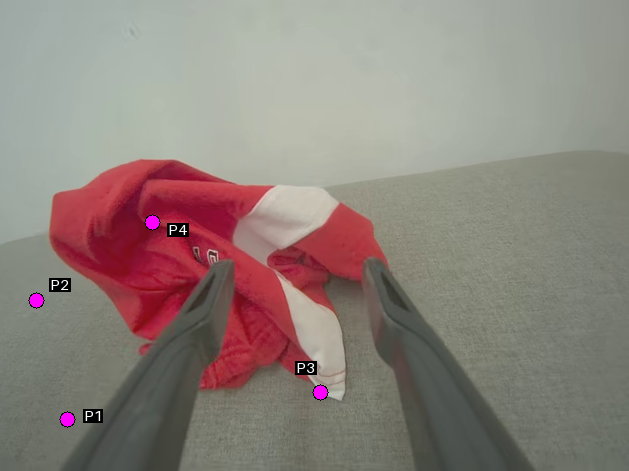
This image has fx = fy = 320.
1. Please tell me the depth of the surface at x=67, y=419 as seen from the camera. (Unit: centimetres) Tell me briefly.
The surface at x=67, y=419 sits about 19.8 centimeters away.
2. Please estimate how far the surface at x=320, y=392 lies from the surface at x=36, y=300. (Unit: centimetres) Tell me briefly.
I'd say 32.9 centimeters.
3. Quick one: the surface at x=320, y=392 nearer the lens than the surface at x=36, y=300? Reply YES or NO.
YES
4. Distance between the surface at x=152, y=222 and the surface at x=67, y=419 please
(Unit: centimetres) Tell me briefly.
Roughly 14.8 centimeters in a straight line.
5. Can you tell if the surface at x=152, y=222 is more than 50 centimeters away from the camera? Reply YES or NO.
NO
